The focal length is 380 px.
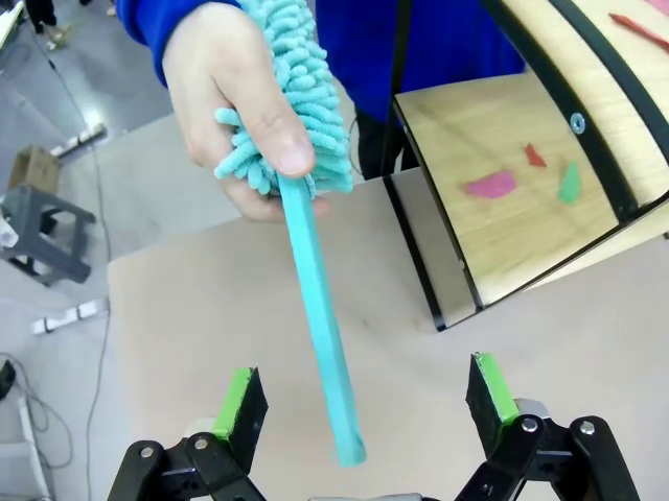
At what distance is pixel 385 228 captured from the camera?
452 millimetres

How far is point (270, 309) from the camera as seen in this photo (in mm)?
432

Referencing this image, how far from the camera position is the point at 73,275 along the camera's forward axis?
1365 millimetres

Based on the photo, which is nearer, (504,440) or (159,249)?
(504,440)

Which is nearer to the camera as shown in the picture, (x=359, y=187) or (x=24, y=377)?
(x=359, y=187)

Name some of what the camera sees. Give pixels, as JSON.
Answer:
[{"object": "flat teal handle", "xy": [313, 262]}]

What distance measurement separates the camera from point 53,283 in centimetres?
143.1

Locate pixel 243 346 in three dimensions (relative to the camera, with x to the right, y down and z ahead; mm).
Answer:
(-110, 103, 421)

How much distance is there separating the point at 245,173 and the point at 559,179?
260 mm

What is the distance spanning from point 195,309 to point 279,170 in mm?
331

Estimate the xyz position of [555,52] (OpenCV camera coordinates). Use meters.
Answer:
(0.079, -0.074, 0.108)

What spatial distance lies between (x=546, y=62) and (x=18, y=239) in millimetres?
1571

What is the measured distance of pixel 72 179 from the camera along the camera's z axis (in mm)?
1632

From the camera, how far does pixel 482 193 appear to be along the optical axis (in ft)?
0.932

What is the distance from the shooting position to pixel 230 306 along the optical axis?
0.436m

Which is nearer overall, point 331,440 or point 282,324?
point 331,440

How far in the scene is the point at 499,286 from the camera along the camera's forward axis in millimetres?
263

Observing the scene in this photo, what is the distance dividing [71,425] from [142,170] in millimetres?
1205
